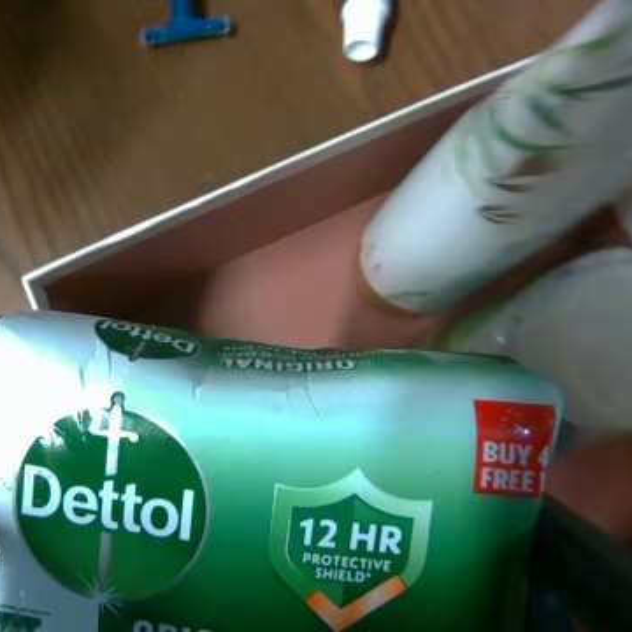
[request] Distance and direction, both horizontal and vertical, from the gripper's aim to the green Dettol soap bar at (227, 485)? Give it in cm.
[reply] Left: 0.1cm / up: 2.0cm.
